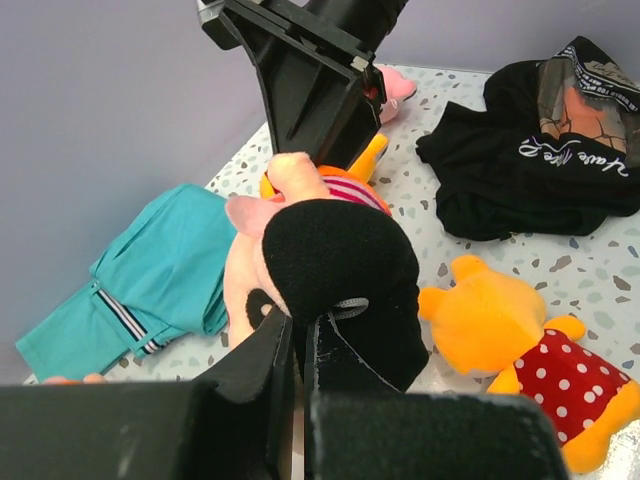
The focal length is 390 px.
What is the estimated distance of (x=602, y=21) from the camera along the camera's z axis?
587 mm

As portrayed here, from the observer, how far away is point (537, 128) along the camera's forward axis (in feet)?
1.736

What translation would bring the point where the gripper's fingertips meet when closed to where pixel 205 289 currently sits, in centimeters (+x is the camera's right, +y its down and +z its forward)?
(-15.5, 3.8, 37.7)

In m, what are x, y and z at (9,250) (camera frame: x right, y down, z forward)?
(-0.441, 0.010, 0.536)

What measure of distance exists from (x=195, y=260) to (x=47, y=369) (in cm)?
27.3

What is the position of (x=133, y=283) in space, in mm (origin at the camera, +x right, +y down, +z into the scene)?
(-284, 59, 570)

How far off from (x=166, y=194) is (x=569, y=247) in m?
0.598

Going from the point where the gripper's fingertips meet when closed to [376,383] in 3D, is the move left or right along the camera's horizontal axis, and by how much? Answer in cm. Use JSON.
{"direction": "right", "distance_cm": 1.8}

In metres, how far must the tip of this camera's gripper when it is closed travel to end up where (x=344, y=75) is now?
0.138

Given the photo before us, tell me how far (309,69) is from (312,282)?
6.21 inches

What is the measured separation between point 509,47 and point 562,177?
1.176 ft

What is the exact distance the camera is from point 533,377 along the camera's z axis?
33.4 cm

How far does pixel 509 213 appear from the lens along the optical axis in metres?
0.480

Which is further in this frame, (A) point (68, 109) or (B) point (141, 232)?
(B) point (141, 232)

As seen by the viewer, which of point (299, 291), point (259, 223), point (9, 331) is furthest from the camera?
point (9, 331)

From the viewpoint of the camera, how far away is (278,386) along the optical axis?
0.240ft

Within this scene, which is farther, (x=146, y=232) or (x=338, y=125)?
(x=146, y=232)

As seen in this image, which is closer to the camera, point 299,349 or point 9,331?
point 299,349

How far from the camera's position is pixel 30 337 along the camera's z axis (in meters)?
0.582

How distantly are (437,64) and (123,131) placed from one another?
60.3cm

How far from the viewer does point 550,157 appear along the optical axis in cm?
49.8

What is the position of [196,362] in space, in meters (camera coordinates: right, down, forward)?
(-0.171, 0.157, 0.511)

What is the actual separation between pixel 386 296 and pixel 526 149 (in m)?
0.462

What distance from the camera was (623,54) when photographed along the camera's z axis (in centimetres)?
60.3

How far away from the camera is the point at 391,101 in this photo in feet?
2.045

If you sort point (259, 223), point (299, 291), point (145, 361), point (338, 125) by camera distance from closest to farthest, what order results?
point (299, 291), point (259, 223), point (338, 125), point (145, 361)

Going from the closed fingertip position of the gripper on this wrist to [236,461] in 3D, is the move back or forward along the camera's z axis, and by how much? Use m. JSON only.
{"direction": "back", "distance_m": 0.102}
